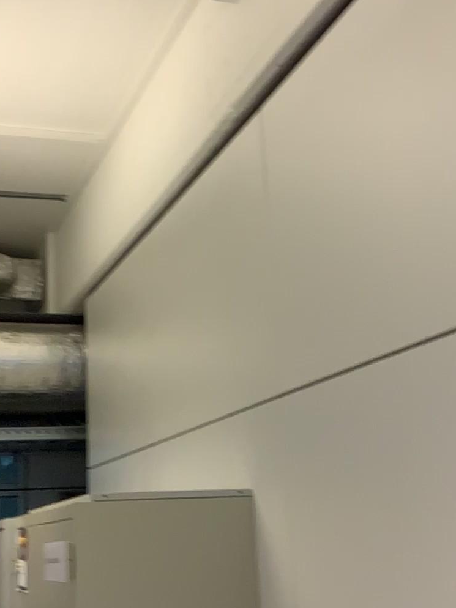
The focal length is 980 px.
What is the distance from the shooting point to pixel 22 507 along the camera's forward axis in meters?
4.93

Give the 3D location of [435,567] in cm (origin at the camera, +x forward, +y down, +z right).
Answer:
(191, 50, 40)

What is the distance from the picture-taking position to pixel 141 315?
3.95 m

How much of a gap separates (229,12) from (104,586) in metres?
1.76

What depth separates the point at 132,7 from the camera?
330cm

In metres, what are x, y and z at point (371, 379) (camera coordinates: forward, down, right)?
(2.19, 0.17, 0.32)

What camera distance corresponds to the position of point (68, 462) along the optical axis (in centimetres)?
497

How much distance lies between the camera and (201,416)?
129 inches

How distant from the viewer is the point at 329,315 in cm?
239

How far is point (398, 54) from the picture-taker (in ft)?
6.93

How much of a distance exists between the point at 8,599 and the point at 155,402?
3.11 feet

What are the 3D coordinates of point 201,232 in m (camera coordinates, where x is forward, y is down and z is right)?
(3.30, -0.24, -0.09)

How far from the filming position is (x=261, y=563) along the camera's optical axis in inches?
106

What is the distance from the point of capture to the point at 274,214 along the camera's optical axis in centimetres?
273
